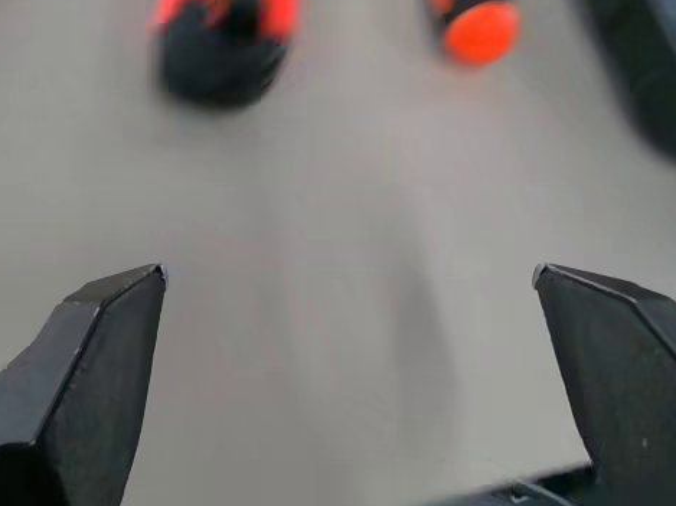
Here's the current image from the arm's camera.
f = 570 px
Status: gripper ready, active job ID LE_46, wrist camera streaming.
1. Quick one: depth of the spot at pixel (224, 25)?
About 5.8 inches
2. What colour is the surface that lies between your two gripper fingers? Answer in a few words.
Light grey
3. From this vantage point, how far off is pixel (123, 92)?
About 5.9 inches
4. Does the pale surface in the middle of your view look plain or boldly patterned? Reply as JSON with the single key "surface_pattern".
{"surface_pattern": "plain"}
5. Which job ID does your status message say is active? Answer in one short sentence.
The active job ID is LE_46.
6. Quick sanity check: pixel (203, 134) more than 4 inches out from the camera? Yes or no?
Yes
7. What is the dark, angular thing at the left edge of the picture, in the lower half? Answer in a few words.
One of your gripper fingers
